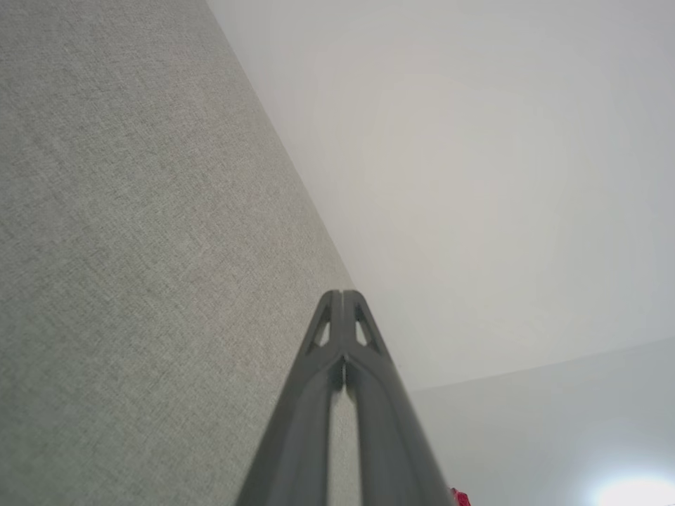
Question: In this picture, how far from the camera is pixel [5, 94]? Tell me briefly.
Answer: Approximately 14.3 cm.

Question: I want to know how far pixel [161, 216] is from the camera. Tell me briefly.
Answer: Maybe 19.8 cm.

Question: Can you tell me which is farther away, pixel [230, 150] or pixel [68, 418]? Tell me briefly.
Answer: Probably pixel [230, 150].

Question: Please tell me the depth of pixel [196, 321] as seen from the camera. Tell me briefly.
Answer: Close to 19.7 cm.

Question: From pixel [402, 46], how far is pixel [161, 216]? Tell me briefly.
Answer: Looks like 40.5 cm.

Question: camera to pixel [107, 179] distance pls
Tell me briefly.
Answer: 17.5 cm or so.

